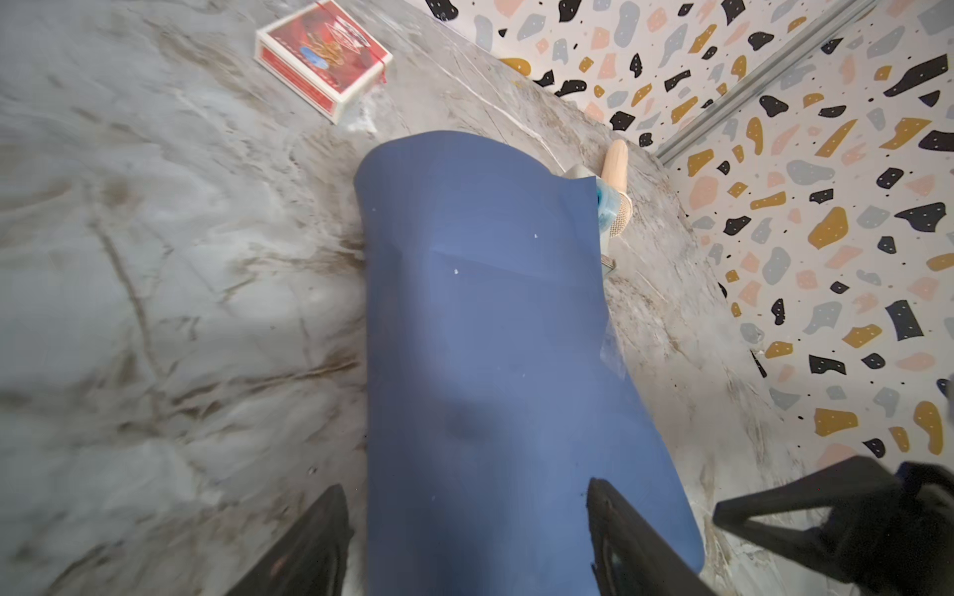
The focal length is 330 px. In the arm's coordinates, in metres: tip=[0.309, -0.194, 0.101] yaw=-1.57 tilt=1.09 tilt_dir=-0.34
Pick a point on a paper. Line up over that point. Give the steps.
Paper: at (496, 320)
Going straight down, the gripper lands at: (426, 511)
Gap right in the picture ≈ 0.023 m
Gap up in the picture ≈ 0.069 m
Picture right, in the arm's axes = (cos(yaw), sin(yaw)) = (cos(-1.57), sin(-1.57)) = (0.001, -1.000)
Picture up, in the arm's axes = (-sin(yaw), cos(yaw)) = (1.000, 0.001)
Move = gap right × picture right + gap up × picture up = 0.023 × (0.001, -1.000) + 0.069 × (1.000, 0.001) = (0.069, -0.023) m
New position = tip + move = (0.309, -0.194) + (0.069, -0.023) = (0.378, -0.217) m
Distance to move = √(0.069² + (-0.023)²) = 0.073 m
Lined up before moving (within 0.02 m)? 0.073 ≥ 0.02, so no
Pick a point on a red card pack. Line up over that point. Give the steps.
Red card pack: at (322, 57)
Going straight down, the gripper lands at: (426, 511)
Gap right in the picture ≈ -0.079 m
Gap up in the picture ≈ 0.258 m
Picture right, in the arm's axes = (cos(yaw), sin(yaw)) = (cos(-1.57), sin(-1.57)) = (0.001, -1.000)
Picture up, in the arm's axes = (-sin(yaw), cos(yaw)) = (1.000, 0.001)
Move = gap right × picture right + gap up × picture up = -0.079 × (0.001, -1.000) + 0.258 × (1.000, 0.001) = (0.258, 0.079) m
New position = tip + move = (0.309, -0.194) + (0.258, 0.079) = (0.567, -0.115) m
Distance to move = √(0.258² + 0.079²) = 0.270 m
Lined up before moving (within 0.02 m)? 0.270 ≥ 0.02, so no
